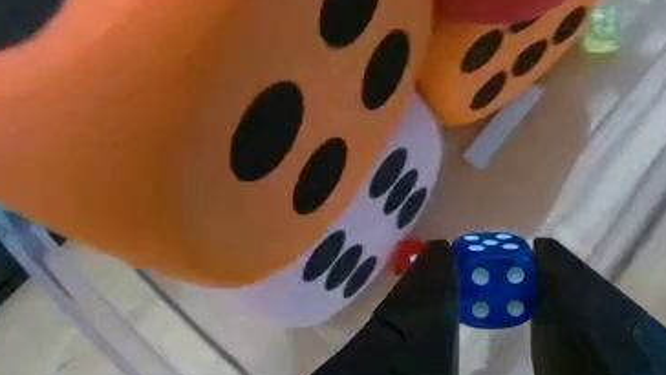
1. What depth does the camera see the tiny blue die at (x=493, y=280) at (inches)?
3.7in.
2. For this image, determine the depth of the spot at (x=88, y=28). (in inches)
3.1in.
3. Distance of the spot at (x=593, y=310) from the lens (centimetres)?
7.3cm.
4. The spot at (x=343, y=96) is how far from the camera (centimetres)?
11.0cm.
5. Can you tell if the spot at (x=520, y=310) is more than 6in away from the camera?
No.
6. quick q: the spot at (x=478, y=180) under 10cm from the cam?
No.
